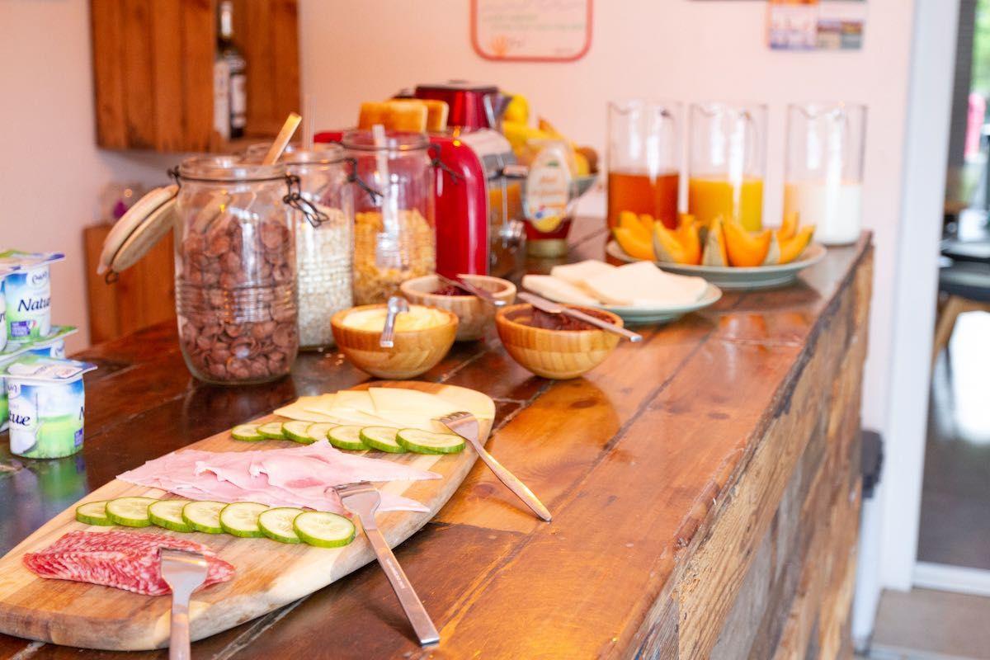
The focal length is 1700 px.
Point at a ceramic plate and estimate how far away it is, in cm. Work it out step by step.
Pixel: (736, 272)
Opposite edges: (605, 251), (817, 262)
Size in pixels = √((817 - 605)² + (262 - 251)²) = 212 px
Physical size ≈ 25.8 cm
Depth = focal length · physical size / size in pixels = 1700 · 25.8 / 212 = 206.9 cm
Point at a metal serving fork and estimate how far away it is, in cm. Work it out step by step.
Pixel: (387, 560)
Opposite edges: (350, 485), (431, 643)
Size in pixels = √((431 - 350)² + (643 - 485)²) = 178 px
Physical size ≈ 12.4 cm
Depth = focal length · physical size / size in pixels = 1700 · 12.4 / 178 = 118.4 cm
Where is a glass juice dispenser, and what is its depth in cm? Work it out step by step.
Pixel: (826, 168)
Opposite edges: (822, 103), (830, 244)
Size in pixels = √((830 - 822)² + (244 - 103)²) = 141 px
Physical size ≈ 19.4 cm
Depth = focal length · physical size / size in pixels = 1700 · 19.4 / 141 = 233.9 cm
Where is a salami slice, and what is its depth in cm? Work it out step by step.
Pixel: (119, 559)
Opposite edges: (24, 557), (232, 565)
Size in pixels = √((232 - 24)² + (565 - 557)²) = 208 px
Physical size ≈ 14.3 cm
Depth = focal length · physical size / size in pixels = 1700 · 14.3 / 208 = 116.9 cm
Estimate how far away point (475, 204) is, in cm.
194.8
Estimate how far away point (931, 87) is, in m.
2.917
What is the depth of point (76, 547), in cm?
117.8
